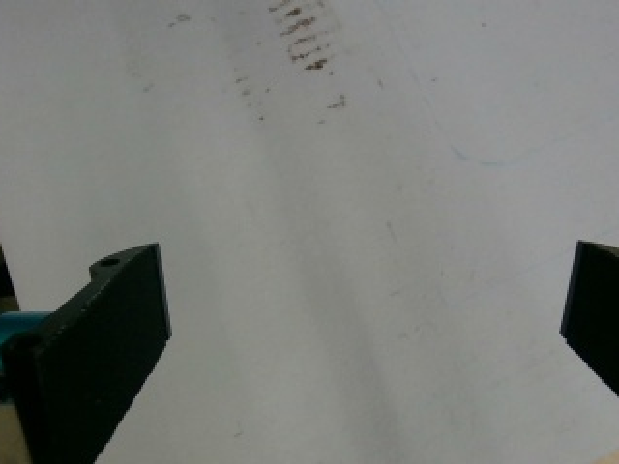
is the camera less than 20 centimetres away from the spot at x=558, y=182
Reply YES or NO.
NO.
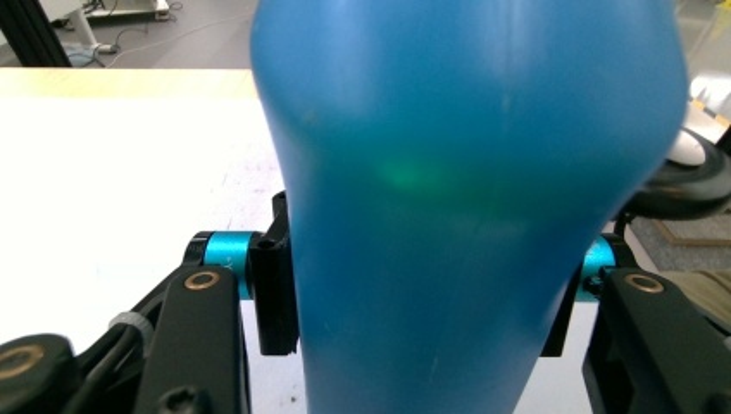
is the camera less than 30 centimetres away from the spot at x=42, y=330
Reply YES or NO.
YES.
